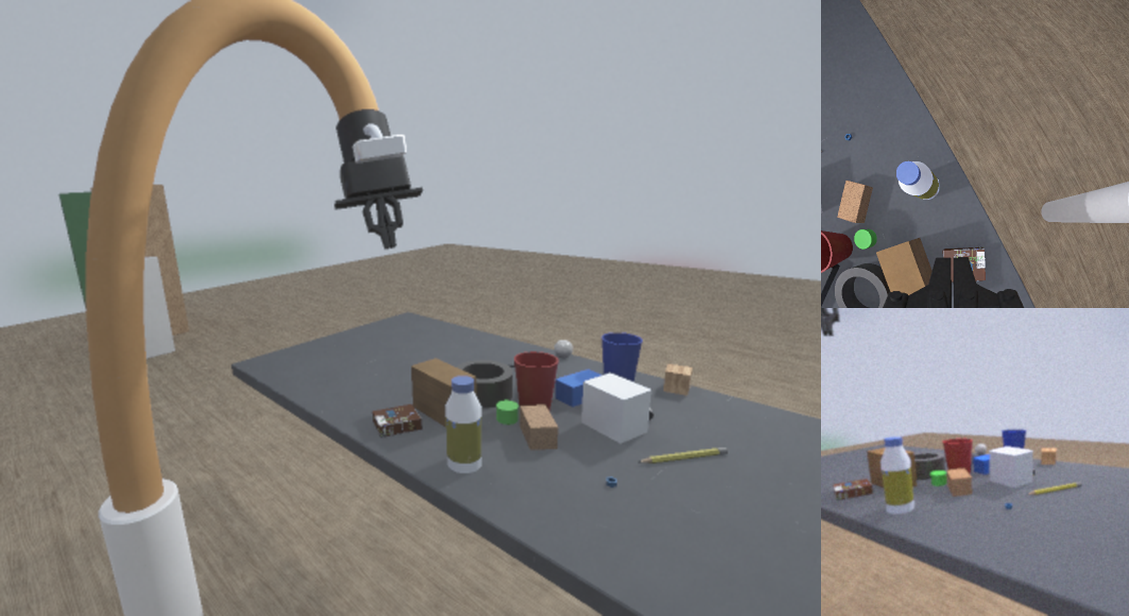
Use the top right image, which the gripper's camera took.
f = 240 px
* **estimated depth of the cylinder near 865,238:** 370 mm.
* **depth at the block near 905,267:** 310 mm.
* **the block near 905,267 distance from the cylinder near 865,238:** 111 mm.
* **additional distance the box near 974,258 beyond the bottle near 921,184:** 51 mm.
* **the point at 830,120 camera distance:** 460 mm.
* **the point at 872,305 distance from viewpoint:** 359 mm.
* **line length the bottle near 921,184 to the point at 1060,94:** 1062 mm.
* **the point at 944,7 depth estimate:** 1344 mm.
